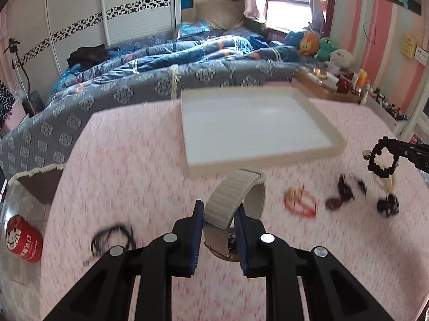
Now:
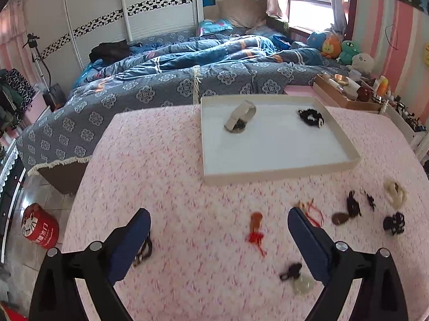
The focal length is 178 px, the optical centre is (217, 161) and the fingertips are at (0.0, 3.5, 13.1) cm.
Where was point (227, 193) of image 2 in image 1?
[213, 184]
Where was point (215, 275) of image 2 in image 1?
[209, 274]
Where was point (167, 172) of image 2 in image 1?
[147, 166]
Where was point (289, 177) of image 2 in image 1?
[276, 165]
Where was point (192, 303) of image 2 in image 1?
[187, 308]
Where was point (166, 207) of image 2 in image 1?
[149, 203]
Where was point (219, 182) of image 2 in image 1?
[204, 173]
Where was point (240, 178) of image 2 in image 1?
[225, 167]
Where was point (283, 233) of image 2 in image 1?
[277, 222]
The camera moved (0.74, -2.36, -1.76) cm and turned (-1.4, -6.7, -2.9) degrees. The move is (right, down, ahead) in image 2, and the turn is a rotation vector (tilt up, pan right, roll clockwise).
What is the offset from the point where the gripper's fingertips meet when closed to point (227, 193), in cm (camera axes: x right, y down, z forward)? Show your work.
Match in image 1: (213, 184)
Lens distortion: small
With the camera's turn undone = (213, 184) rotated by (1.4, 6.7, 2.9) degrees = (233, 180)
Disparity in y = 180 − 193 = -13 px
Pixels from centre = 180 − 161 = 19 px
Depth = (focal length × move down − pixels from centre × move ahead) / disparity = (178 × (-2.36) − 19 × (-1.76)) / (-13) = (-420.08 − (-33.44)) / (-13) = -386.64 / (-13) = 29.7 cm
Right of the camera = (x − centre x) × depth / focal length = (227 − 217) × 29.7 / 178 = 1.7 cm
Down from the camera = (y − centre y) × depth / focal length = (193 − 161) × 29.7 / 178 = 5.3 cm
Offset = (right, down, depth) − fingertips = (1.7, 5.3, 29.7) − (0.0, 3.5, 13.1) = (1.7, 1.8, 16.6) cm
Would closing now pinch that exact spot? no
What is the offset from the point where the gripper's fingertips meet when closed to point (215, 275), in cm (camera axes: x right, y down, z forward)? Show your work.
Match in image 1: (209, 274)
Lens distortion: too large to triangulate
Estimated depth ≈ 20.6 cm
Right of the camera ≈ -0.3 cm
Down from the camera ≈ 15.6 cm
Offset = (right, down, depth) − fingertips = (-0.3, 15.6, 20.6) − (0.0, 3.5, 13.1) = (-0.3, 12.1, 7.5) cm
Would closing now pinch that exact spot? no
